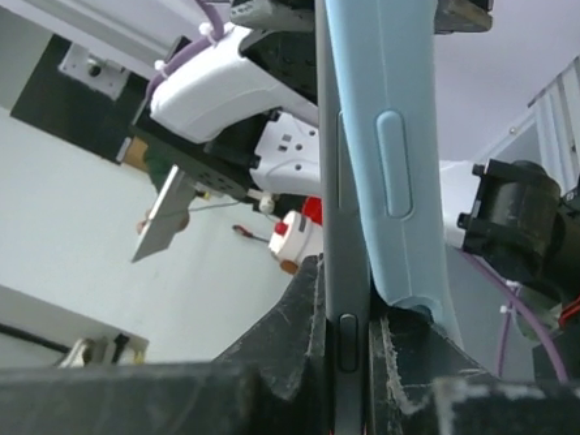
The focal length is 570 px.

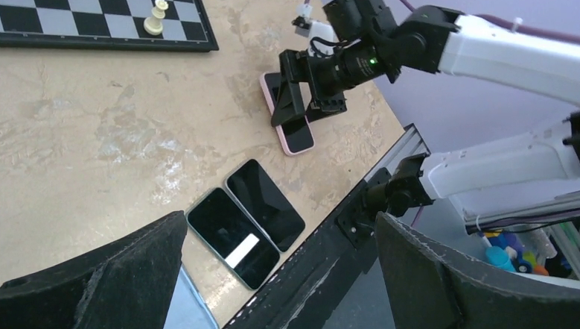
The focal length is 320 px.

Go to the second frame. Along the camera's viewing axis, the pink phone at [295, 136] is 56.8 centimeters out.
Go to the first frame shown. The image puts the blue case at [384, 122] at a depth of 7.2 centimeters.
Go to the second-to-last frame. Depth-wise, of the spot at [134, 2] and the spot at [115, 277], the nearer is the spot at [134, 2].
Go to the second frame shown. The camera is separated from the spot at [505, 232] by 85.0 centimeters.
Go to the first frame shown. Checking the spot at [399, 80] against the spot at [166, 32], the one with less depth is the spot at [399, 80].
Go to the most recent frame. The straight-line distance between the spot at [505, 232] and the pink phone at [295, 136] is 68.3 centimeters.
